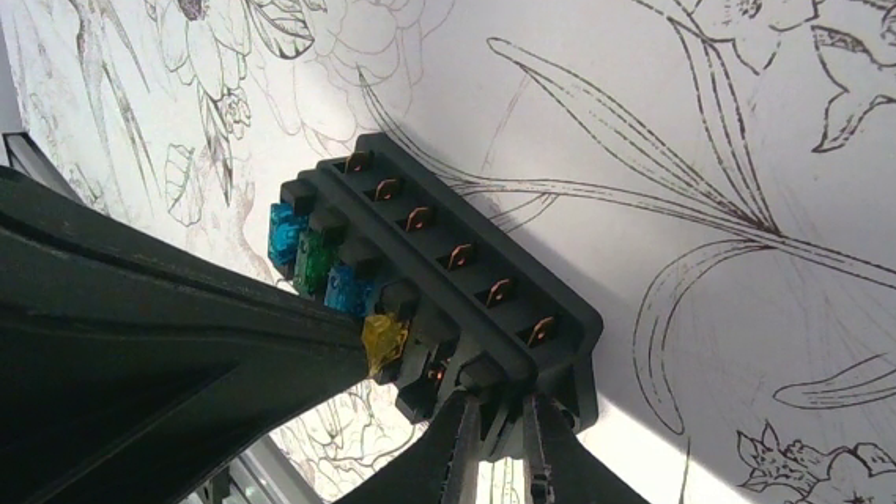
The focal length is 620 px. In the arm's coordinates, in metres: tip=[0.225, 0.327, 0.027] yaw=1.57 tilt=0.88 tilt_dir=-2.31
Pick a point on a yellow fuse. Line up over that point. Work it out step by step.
Yellow fuse: at (381, 340)
Where the gripper would land: (550, 376)
Offset right in the picture ≈ -0.025 m
Offset up in the picture ≈ 0.014 m
Picture right, in the arm's axes = (cos(yaw), sin(yaw)) = (cos(1.57), sin(1.57)) = (0.001, 1.000)
Picture up, in the arm's axes = (-sin(yaw), cos(yaw)) = (-1.000, 0.001)
Move = offset right · picture right + offset up · picture up = -0.025 · (0.001, 1.000) + 0.014 · (-1.000, 0.001) = (-0.014, -0.025) m
Target = tip + move = (0.225, 0.327) + (-0.014, -0.025) = (0.211, 0.302) m
Length of the move = √((-0.014)² + (-0.025)²) = 0.029 m
Lined up before the move (within 0.02 m)? 0.029 ≥ 0.02, so no
